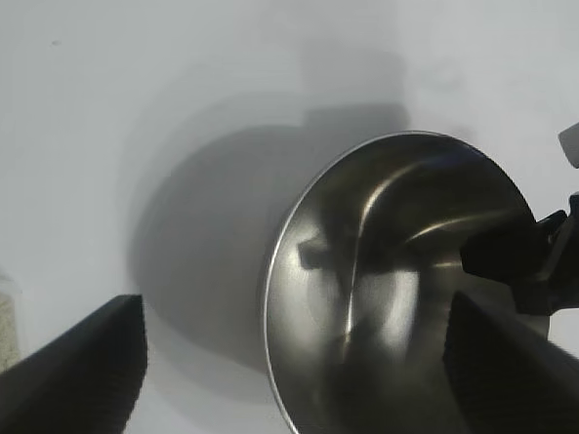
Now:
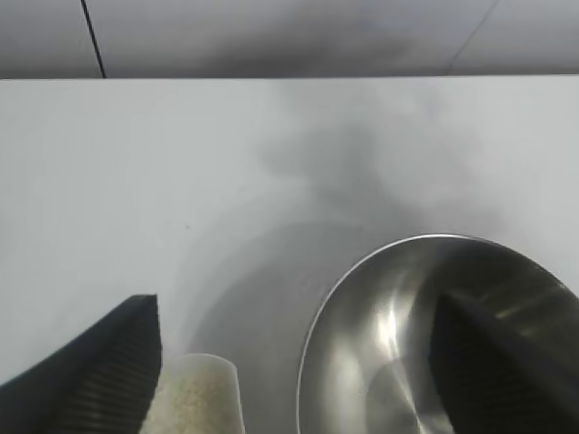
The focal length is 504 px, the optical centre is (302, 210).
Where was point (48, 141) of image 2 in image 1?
out of view
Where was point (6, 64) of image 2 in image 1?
out of view
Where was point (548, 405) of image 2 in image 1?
on the gripper
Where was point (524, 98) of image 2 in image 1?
out of view
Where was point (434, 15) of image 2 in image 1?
out of view
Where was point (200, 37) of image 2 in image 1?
out of view
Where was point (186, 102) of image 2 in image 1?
out of view
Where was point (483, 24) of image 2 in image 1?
out of view
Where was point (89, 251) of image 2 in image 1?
out of view
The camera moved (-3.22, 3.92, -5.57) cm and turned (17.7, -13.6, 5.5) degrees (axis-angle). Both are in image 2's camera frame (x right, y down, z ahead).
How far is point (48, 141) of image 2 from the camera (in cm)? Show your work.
Match in image 1: out of view, so can't triangulate
Depth by eye ≈ 39.9 cm
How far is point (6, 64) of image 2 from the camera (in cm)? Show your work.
Match in image 1: out of view, so can't triangulate
Depth by eye ≈ 48.7 cm
